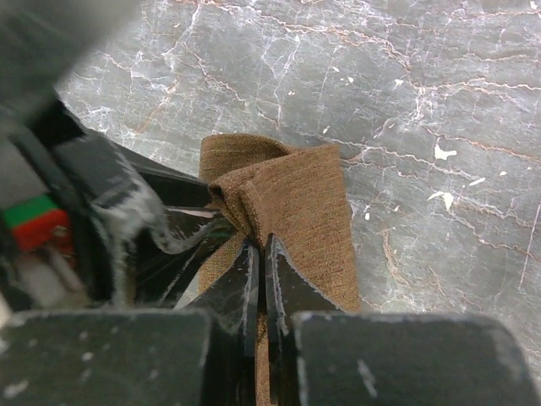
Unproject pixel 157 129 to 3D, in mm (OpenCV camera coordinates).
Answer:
(-70, -45, 226)

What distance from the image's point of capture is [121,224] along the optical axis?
0.068 m

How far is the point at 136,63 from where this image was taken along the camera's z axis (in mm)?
234

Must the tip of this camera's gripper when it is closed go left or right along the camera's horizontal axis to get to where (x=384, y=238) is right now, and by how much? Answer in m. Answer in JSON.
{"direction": "right", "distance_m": 0.064}

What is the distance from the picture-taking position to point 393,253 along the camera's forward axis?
195 millimetres

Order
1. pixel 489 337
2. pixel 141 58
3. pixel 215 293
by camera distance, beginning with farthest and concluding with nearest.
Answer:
1. pixel 141 58
2. pixel 215 293
3. pixel 489 337

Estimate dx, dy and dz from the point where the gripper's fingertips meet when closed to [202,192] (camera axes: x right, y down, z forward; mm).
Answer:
(-29, -22, 23)

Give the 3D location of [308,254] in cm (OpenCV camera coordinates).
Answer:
(1.8, 2.4, 17.3)

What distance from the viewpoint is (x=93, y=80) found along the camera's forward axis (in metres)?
0.238

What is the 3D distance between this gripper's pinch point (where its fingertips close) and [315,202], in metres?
0.040

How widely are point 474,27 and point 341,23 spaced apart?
2.83 inches

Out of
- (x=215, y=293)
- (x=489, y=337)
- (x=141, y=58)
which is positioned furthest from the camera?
(x=141, y=58)

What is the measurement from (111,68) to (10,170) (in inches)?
7.72

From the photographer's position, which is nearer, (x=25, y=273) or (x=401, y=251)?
(x=25, y=273)

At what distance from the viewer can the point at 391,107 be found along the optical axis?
20.2cm

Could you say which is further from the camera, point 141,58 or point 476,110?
point 141,58

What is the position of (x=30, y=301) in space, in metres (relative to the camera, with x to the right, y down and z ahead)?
(-0.041, 0.017, 0.062)

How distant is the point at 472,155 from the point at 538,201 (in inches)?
1.55

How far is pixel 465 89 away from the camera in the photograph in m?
0.196

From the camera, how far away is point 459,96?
19.6 cm

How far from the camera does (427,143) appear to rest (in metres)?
0.197

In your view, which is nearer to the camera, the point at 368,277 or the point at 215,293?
the point at 215,293

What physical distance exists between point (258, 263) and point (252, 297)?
0.088 ft

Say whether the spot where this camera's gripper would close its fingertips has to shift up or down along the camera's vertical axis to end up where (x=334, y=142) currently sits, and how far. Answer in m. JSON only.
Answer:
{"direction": "up", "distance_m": 0.051}

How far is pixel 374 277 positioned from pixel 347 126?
0.084 meters

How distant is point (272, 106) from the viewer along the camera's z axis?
0.704 ft
